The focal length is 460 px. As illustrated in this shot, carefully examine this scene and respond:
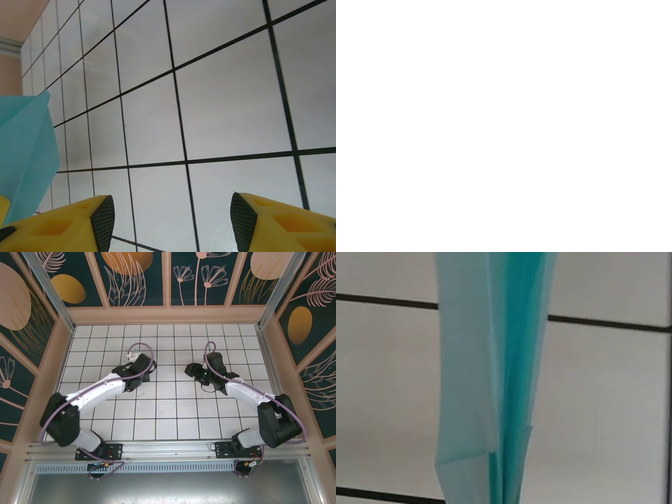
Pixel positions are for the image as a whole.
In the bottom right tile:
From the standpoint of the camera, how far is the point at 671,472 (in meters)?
0.218

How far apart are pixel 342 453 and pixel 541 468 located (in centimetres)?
9.7

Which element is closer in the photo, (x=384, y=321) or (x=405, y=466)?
(x=405, y=466)

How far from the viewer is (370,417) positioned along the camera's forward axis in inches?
8.90

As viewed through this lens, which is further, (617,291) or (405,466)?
(617,291)

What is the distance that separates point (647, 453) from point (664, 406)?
25 mm

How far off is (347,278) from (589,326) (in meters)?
0.132

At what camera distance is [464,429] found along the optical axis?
223 mm

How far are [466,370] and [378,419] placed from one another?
0.050m

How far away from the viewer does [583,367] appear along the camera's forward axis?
0.768 ft

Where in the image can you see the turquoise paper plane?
(495, 362)

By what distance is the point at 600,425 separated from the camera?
0.225 metres

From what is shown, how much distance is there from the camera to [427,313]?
0.244 meters

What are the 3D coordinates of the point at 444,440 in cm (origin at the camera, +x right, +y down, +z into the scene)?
(-2.9, 3.0, 22.2)

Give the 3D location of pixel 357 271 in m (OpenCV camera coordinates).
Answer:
(-0.079, -0.057, 0.251)

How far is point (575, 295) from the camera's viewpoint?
24.7cm

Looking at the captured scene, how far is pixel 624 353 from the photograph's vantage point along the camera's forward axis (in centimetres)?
23.6
